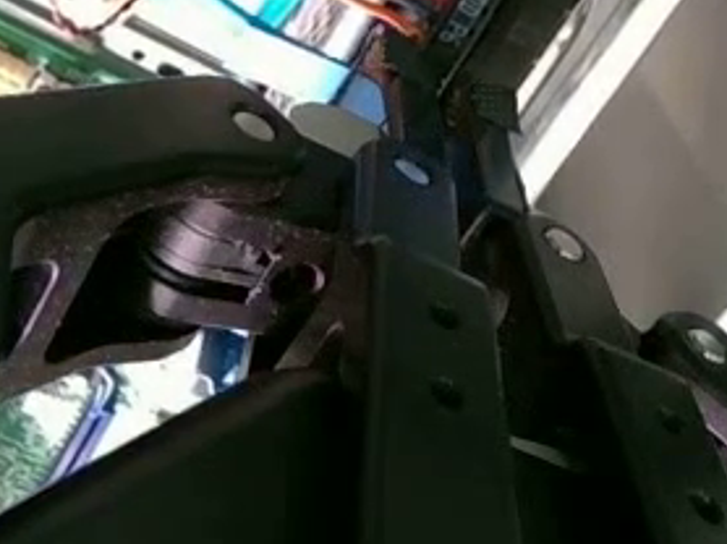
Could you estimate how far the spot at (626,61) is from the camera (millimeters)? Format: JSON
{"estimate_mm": 164}
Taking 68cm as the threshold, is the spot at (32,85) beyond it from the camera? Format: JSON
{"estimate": false}
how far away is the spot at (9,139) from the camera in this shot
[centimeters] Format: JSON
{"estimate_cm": 8.8}
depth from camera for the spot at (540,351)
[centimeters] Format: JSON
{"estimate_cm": 11.0}
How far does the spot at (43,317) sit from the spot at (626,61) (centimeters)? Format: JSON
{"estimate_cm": 10.5}
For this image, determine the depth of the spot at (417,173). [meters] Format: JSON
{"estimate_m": 0.120}
